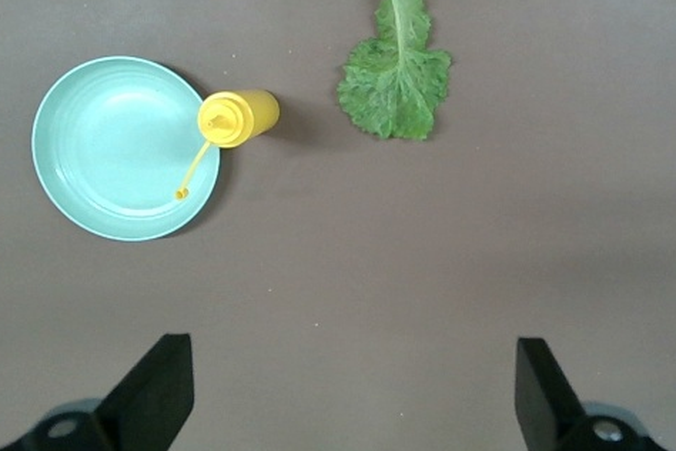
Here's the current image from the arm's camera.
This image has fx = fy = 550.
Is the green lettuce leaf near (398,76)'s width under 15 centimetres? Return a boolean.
True
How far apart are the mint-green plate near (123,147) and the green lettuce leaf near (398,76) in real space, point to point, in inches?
I get 12 inches.
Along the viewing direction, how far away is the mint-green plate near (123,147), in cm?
Depth: 60 centimetres.
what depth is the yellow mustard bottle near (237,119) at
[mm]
I'd estimate 454 millimetres.
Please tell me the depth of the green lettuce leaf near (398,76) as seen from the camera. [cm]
Maybe 59 centimetres.
